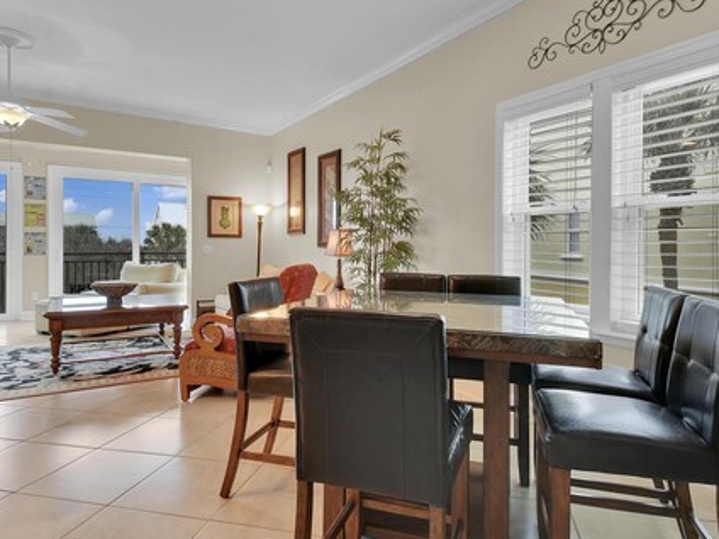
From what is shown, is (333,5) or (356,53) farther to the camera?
(356,53)

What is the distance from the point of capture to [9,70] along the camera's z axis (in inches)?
174

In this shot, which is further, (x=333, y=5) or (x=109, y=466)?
(x=333, y=5)

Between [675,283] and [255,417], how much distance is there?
2.58m

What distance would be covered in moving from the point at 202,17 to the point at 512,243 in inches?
110

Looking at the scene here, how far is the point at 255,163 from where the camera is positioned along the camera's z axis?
22.0 ft

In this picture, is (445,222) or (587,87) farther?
(445,222)

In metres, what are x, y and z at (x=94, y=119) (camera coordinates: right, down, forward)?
(-3.18, -1.81, 5.58)

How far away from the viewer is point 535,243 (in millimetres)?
3083

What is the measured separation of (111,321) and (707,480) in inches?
171

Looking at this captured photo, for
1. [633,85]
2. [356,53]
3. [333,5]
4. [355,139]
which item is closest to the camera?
[633,85]

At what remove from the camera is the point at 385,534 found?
5.86ft

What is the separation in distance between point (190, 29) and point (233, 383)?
8.98 feet

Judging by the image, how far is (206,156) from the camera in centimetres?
632

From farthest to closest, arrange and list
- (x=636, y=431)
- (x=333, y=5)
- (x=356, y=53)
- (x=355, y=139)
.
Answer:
(x=355, y=139), (x=356, y=53), (x=333, y=5), (x=636, y=431)

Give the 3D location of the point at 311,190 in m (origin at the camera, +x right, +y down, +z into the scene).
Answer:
(-0.59, -0.98, 5.77)

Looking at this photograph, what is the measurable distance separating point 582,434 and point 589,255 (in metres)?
1.64

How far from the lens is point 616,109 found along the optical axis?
252cm

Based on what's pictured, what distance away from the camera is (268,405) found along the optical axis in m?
3.46

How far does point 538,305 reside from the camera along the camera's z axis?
6.98ft

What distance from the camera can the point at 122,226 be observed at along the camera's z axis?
7.33m

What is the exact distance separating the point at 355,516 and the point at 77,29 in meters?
3.99

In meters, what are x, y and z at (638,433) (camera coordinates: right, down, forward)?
(0.78, 0.45, 1.36)
